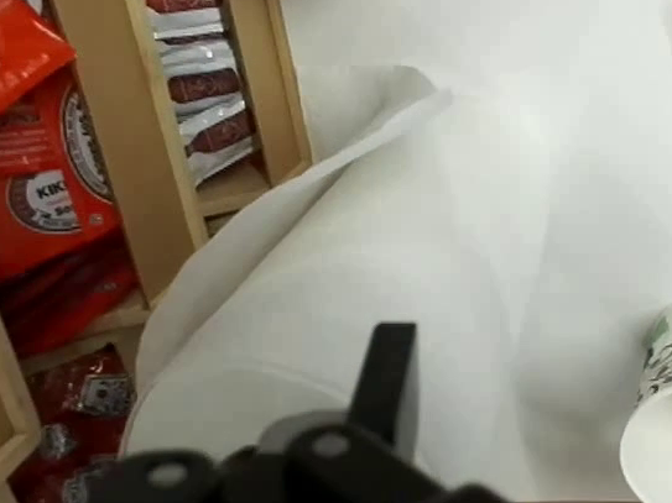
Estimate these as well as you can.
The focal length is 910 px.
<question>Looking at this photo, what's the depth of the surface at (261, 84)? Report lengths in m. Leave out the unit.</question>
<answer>0.501</answer>
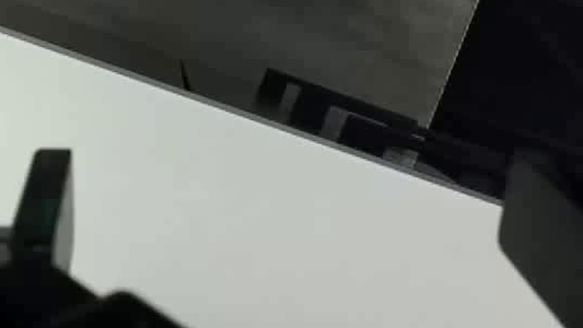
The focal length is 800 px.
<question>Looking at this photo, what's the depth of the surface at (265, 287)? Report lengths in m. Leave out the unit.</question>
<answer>0.504</answer>
